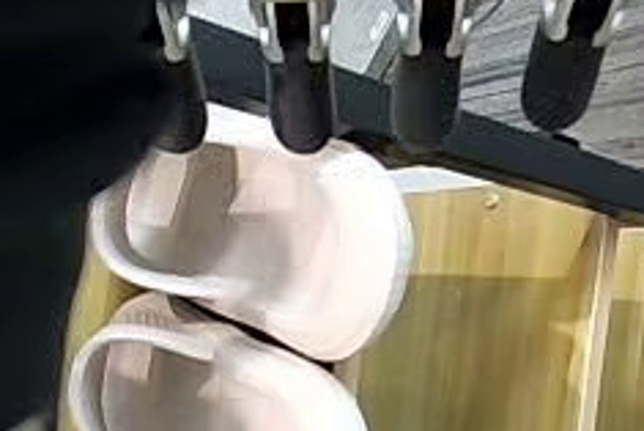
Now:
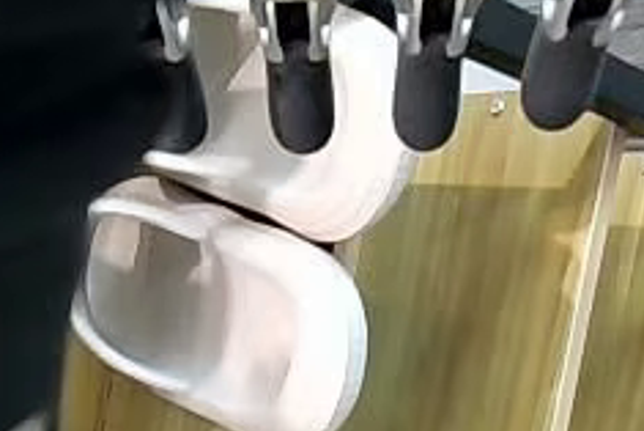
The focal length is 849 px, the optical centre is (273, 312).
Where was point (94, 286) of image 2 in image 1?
[109, 398]
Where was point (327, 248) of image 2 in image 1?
[329, 368]
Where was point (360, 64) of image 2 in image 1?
[348, 191]
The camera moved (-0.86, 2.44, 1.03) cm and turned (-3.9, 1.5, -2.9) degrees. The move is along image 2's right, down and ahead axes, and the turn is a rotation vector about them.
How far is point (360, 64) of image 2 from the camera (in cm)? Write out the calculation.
Same point in image 1: (348, 191)
Lens distortion: small
Corrected for the turn = (348, 191) rotated by (3.9, -1.5, 2.9) degrees = (334, 135)
Shift in y = 135 − 64 = 71 px
Pixels from centre = 135 − 312 = -177 px
Depth = (focal length × move down − pixels from centre × move ahead) ÷ shift = (849 × 2.44 − (-177) × 1.03) ÷ 71 = (2071.56 − (-182.31)) ÷ 71 = 2253.87 ÷ 71 = 31.7 cm
